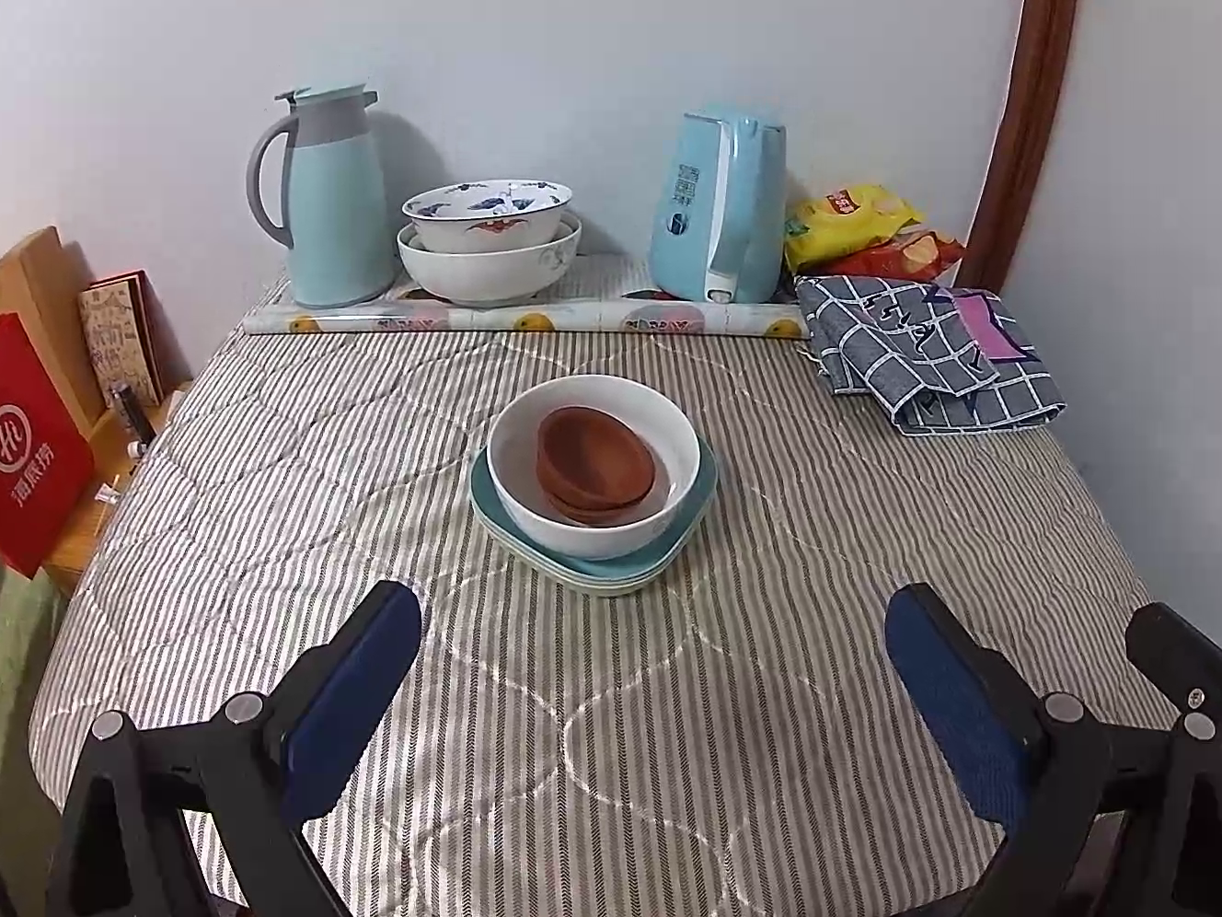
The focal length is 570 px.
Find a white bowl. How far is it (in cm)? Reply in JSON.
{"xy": [660, 423], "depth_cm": 35.5}
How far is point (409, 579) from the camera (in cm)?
32.3
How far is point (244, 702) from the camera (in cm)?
6.3
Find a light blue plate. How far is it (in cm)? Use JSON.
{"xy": [634, 569], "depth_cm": 30.7}
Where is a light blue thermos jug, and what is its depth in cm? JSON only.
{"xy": [332, 195], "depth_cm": 47.3}
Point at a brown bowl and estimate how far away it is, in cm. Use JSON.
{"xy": [593, 466], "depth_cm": 33.6}
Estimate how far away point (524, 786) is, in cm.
23.9
